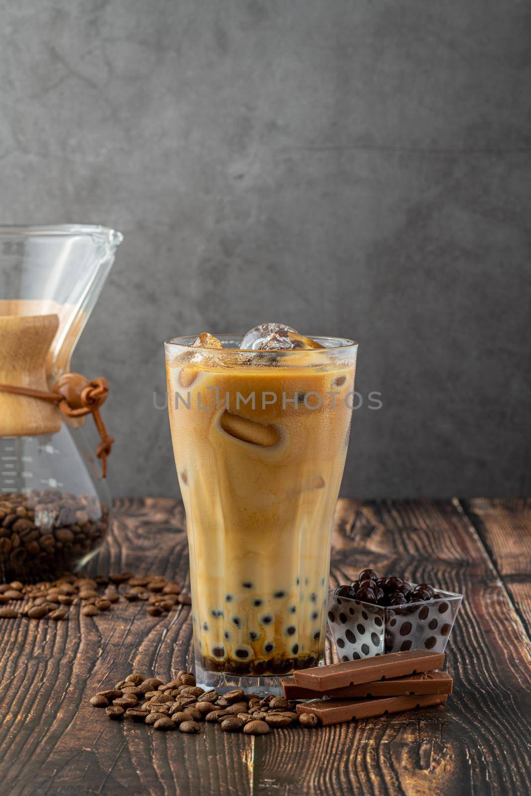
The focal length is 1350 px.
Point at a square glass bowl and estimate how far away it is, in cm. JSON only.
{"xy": [390, 626], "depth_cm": 60.8}
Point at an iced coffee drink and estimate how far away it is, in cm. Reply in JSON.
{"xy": [258, 493], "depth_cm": 59.2}
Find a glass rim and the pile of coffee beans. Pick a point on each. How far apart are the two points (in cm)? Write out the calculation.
Glass rim: pixel (255, 352), depth ≈ 58.2 cm
Pile of coffee beans: pixel (196, 706), depth ≈ 58.1 cm
Gap across the image ≈ 15.4 cm
Depth gap = 58.2 - 58.1 = 0.1 cm
Straight-line distance = √(gap across the image² + depth gap²) = √(15.4² + 0.1²) = 15.4 cm
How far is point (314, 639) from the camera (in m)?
0.61
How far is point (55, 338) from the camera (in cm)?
77.5
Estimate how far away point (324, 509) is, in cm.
61.2
